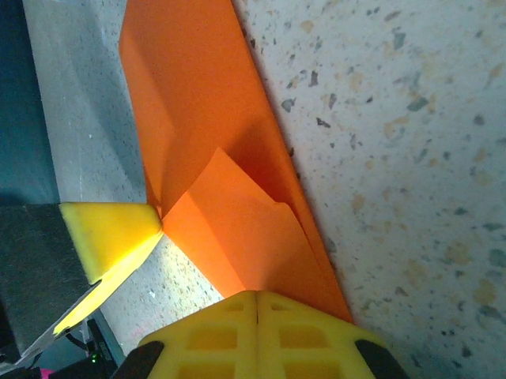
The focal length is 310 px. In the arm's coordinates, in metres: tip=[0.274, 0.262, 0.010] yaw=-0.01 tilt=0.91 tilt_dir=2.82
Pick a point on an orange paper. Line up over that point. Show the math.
Orange paper: at (199, 100)
Going straight down, the gripper lands at: (272, 300)
Error right in the image ≈ -0.033 m
Error up in the image ≈ 0.062 m
Image right, in the arm's axes = (cos(yaw), sin(yaw)) = (cos(-0.01), sin(-0.01)) = (1.000, -0.010)
Image up, in the arm's axes = (-sin(yaw), cos(yaw)) = (0.010, 1.000)
Move = error right × image right + error up × image up = -0.033 × (1.000, -0.010) + 0.062 × (0.010, 1.000) = (-0.032, 0.062) m
New position = tip + move = (0.274, 0.262) + (-0.032, 0.062) = (0.242, 0.324) m
Length of the move = √((-0.032)² + 0.062²) = 0.070 m
Already lined up (within 0.02 m)? 0.070 ≥ 0.02, so no
